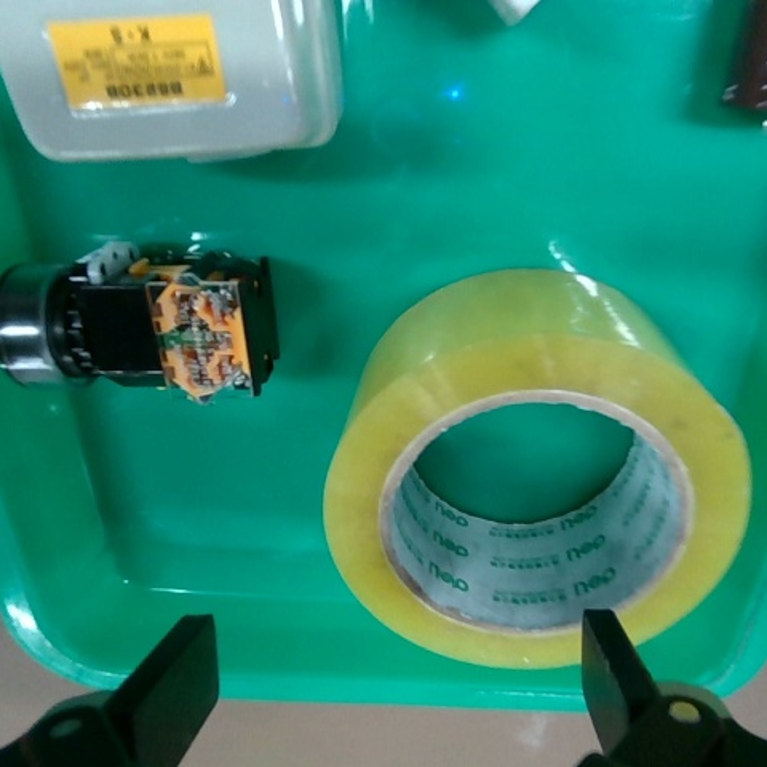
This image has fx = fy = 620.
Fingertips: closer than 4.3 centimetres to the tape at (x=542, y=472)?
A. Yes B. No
B.
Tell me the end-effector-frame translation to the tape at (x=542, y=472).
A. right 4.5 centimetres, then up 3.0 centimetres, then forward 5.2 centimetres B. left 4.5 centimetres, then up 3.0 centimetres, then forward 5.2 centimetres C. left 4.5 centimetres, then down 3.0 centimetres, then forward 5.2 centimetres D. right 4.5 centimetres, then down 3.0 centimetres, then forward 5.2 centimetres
A.
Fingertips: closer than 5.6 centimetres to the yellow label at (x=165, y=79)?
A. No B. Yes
A.
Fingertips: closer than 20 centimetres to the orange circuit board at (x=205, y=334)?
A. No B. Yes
B.
